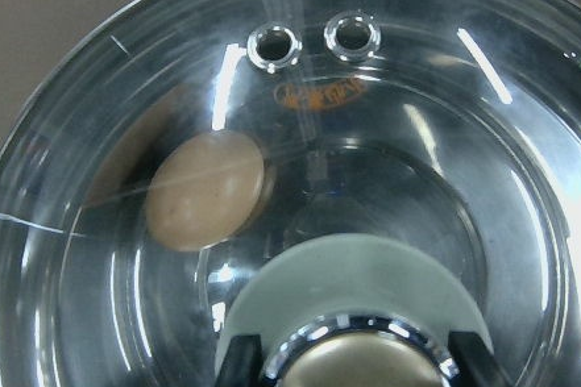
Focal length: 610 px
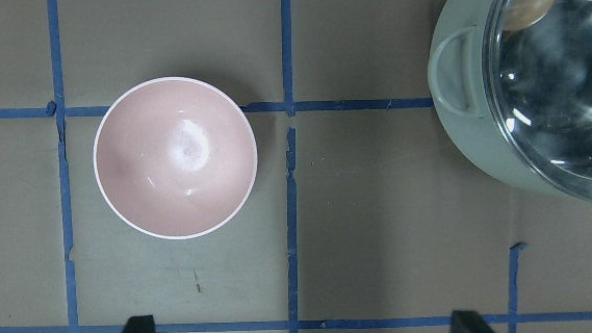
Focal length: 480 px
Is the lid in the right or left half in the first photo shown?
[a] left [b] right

b

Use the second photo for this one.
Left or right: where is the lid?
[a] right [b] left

a

